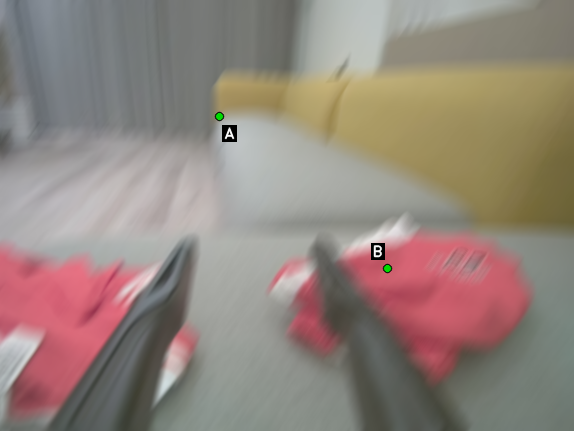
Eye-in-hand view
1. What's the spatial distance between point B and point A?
2.56 m
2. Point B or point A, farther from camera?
Point A
